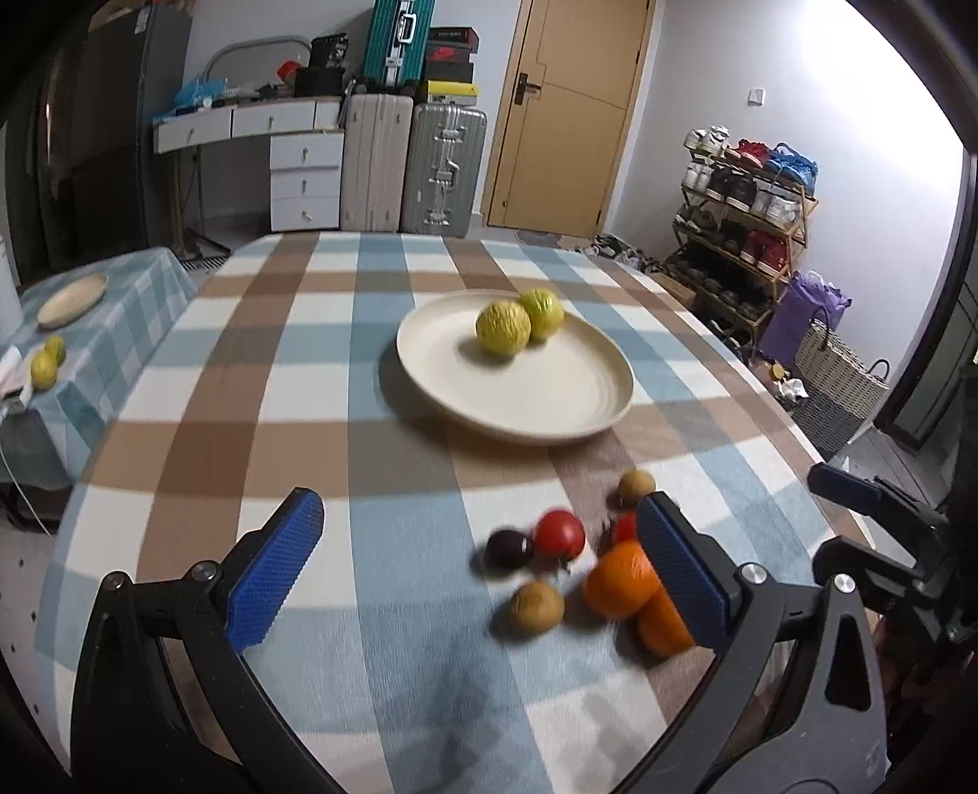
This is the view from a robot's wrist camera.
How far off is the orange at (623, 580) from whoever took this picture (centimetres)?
17.3
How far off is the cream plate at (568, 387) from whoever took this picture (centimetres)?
36.4
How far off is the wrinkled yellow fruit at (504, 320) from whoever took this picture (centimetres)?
35.3
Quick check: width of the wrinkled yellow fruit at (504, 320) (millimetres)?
53
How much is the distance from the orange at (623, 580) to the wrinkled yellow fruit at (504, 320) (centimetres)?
25.1
